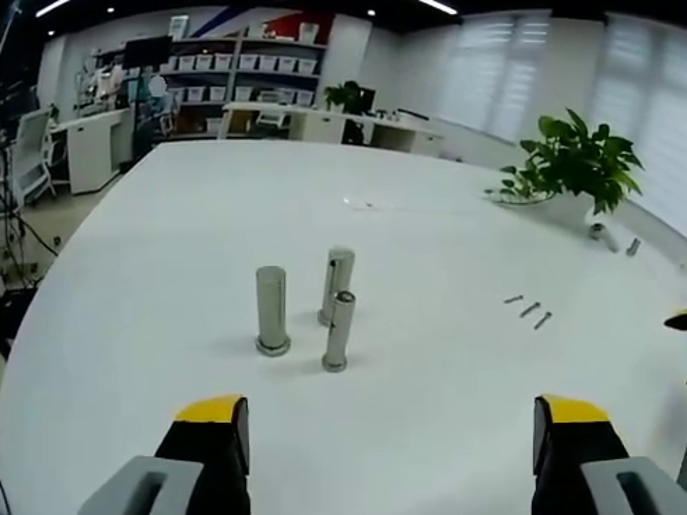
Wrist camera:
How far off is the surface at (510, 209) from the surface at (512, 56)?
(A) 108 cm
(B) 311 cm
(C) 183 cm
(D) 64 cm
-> B
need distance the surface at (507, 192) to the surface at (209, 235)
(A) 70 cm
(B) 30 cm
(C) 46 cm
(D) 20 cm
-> A
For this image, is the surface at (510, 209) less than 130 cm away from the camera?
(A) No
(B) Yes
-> B
